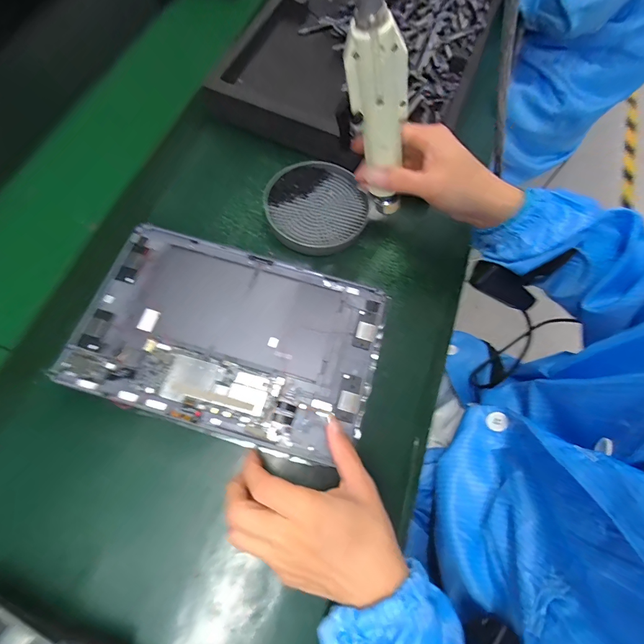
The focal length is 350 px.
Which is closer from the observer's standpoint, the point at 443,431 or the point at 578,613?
the point at 578,613

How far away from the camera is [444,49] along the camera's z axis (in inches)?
18.26

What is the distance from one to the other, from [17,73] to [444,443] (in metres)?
1.19

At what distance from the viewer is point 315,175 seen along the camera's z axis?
411 millimetres

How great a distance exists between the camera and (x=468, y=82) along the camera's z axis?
47.8cm

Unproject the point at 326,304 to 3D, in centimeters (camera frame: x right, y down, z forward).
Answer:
(0.4, -1.7, 34.0)

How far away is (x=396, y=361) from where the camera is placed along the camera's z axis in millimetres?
345

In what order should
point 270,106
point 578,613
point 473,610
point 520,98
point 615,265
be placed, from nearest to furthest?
point 578,613 < point 473,610 < point 615,265 < point 270,106 < point 520,98

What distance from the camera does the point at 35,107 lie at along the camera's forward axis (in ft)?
2.85

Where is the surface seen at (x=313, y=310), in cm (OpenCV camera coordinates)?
(-0.8, -1.1, 33.7)

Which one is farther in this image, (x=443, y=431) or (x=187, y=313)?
(x=443, y=431)

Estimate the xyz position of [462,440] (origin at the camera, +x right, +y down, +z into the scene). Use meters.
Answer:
(0.144, 0.122, 0.362)

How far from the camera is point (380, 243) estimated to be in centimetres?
39.9

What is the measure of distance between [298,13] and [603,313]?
539 millimetres

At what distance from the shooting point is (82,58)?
83.6 centimetres

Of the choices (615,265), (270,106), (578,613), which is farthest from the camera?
(270,106)

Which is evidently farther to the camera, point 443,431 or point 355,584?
point 443,431

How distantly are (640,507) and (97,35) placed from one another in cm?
119.4

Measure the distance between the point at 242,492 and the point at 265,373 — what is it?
0.10m

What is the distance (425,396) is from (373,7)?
0.30m

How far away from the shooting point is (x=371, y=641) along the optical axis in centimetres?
22.4

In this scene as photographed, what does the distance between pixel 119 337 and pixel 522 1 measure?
0.74 metres

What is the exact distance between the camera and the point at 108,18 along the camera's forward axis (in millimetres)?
788
